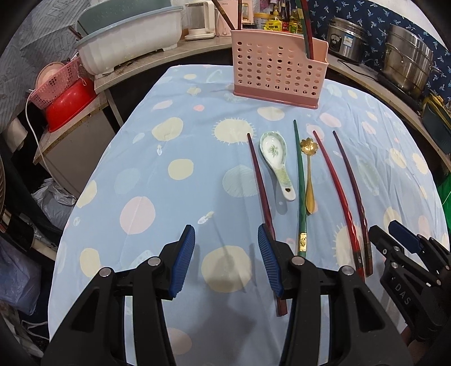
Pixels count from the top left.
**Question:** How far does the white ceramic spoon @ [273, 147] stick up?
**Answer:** I'd say 25 millimetres.

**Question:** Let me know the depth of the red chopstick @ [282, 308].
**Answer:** It's about 121 millimetres away.

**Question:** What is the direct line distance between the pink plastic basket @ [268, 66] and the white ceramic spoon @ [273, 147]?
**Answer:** Roughly 176 millimetres.

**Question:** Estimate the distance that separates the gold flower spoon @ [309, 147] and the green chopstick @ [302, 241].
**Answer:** Approximately 138 millimetres.

